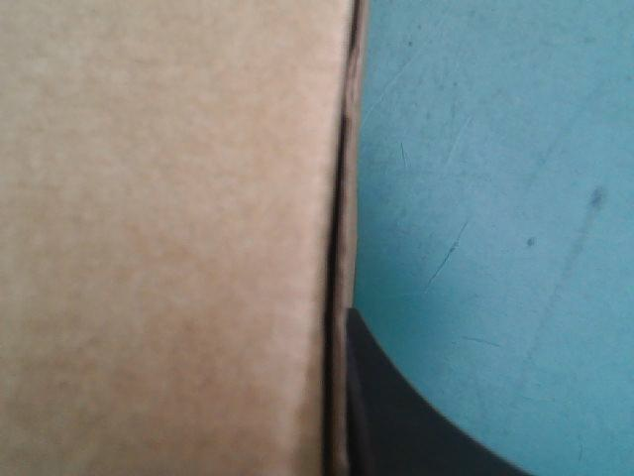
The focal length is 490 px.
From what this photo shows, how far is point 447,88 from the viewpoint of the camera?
253 mm

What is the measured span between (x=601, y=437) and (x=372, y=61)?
21.6 cm

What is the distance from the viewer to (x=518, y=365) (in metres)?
0.241

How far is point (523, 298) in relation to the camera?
0.795 feet

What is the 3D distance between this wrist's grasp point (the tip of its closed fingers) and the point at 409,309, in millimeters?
136

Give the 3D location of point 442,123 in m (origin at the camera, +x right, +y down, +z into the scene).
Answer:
(0.065, -0.047, 0.252)

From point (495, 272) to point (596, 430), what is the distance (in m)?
0.087

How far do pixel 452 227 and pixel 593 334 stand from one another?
8.3cm

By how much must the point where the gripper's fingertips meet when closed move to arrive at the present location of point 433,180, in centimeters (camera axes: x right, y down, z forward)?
(5.9, -5.0, 12.9)

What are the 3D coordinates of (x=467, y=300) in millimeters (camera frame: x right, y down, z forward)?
(76, 43, 246)

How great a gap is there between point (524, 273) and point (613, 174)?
64 mm

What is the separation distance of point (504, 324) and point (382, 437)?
195mm

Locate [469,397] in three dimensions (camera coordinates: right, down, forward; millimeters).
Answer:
(76, 90, 244)

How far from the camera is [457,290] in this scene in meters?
0.247

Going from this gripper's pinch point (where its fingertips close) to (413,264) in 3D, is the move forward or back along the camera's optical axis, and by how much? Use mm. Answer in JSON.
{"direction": "forward", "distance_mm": 128}

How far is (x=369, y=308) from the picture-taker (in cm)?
25.2

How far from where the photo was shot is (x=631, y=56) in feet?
0.793

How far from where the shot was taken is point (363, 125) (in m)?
0.257

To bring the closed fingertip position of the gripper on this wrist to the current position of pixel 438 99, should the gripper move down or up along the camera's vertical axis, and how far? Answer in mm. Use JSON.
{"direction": "up", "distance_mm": 91}

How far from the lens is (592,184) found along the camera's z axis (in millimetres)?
241

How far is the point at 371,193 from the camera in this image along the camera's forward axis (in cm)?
25.5

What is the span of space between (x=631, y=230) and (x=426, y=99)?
117mm
